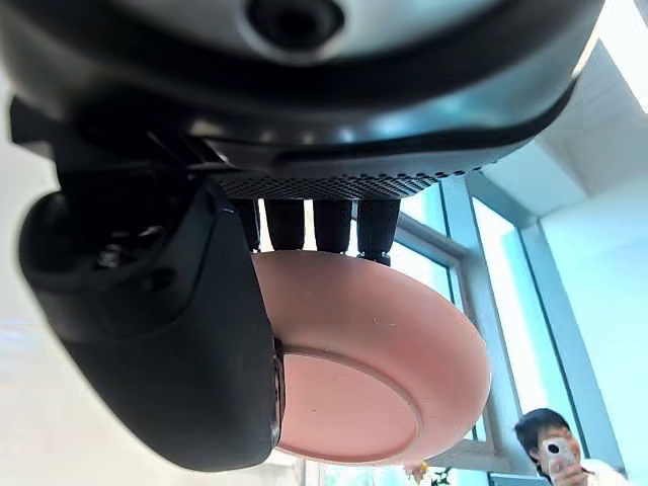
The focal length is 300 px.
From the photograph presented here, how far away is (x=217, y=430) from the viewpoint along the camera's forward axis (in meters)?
0.07

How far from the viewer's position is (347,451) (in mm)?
169

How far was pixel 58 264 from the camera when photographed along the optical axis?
48 millimetres

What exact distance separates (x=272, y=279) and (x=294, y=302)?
0.01 meters

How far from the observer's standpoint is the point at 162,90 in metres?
0.04

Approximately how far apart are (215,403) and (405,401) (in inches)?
3.72

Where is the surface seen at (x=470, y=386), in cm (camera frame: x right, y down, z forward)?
(5.9, 5.3, 12.2)

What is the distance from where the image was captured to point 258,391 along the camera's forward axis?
3.09 inches

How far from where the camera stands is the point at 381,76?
0.153 feet

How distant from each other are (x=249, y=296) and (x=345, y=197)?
1.72 inches

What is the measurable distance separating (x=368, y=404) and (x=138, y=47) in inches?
5.80

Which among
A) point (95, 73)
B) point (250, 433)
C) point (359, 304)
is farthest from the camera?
point (359, 304)

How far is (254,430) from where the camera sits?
81 millimetres

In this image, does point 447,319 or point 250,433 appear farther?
point 447,319

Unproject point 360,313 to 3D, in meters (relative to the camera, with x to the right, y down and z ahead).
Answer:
(0.013, 0.021, 0.109)

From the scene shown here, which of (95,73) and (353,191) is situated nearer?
(95,73)

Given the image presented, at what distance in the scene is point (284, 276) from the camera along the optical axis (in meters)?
0.12

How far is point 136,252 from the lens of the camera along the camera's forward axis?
4.9 centimetres

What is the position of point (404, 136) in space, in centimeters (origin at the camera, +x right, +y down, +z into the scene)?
(1.5, -2.1, 5.5)

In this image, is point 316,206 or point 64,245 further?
point 316,206

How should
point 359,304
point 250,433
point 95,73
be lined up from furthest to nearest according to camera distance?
point 359,304 > point 250,433 > point 95,73

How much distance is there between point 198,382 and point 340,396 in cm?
9.5
